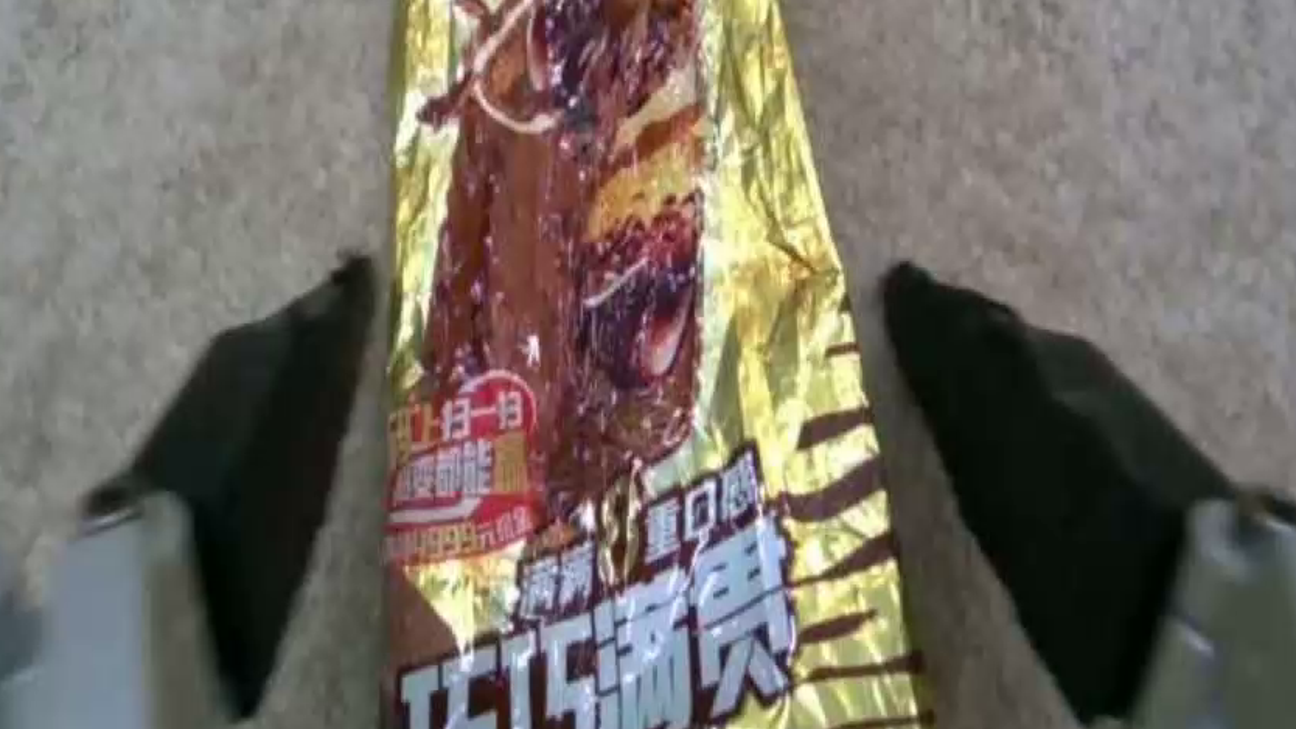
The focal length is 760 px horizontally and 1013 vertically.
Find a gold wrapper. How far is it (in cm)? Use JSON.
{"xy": [644, 579], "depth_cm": 9.6}
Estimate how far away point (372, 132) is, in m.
0.136
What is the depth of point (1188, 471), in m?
0.077
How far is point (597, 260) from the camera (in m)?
0.110
